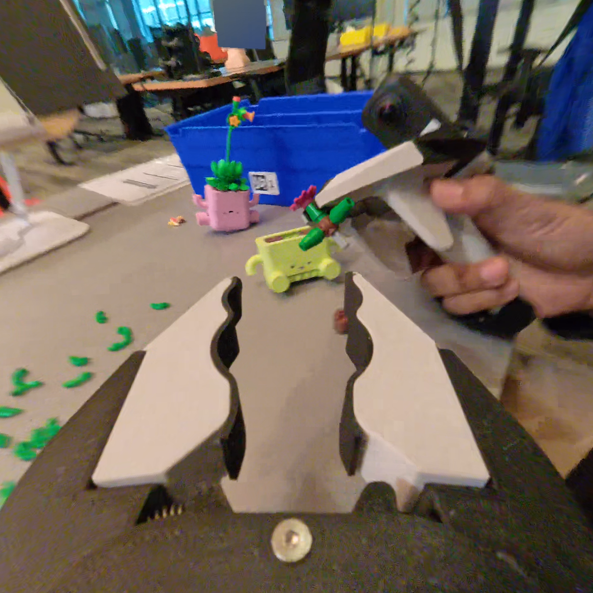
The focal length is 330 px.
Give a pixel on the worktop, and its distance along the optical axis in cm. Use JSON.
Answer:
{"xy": [28, 302], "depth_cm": 34.5}

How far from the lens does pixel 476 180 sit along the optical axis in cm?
18.6

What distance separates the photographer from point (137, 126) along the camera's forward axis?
4.449 m

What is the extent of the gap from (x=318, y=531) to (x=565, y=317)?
0.243 meters

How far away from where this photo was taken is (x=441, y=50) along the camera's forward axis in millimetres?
4819

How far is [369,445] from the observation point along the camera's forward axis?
0.224ft

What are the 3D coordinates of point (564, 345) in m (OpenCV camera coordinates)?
(0.213, 0.040, 0.263)

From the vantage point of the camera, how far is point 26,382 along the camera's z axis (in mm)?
251

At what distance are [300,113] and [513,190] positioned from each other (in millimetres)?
479

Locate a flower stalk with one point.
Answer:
(229, 142)

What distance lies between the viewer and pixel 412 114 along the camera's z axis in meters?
0.257

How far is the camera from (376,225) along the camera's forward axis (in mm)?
204

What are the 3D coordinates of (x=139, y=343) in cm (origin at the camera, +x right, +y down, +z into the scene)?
(-13.0, 4.0, 27.4)

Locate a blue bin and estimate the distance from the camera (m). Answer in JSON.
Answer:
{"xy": [287, 142], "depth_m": 0.406}

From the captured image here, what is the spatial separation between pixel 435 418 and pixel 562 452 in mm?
181

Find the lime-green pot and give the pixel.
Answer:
(294, 258)

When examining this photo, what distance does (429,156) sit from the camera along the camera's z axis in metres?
0.176
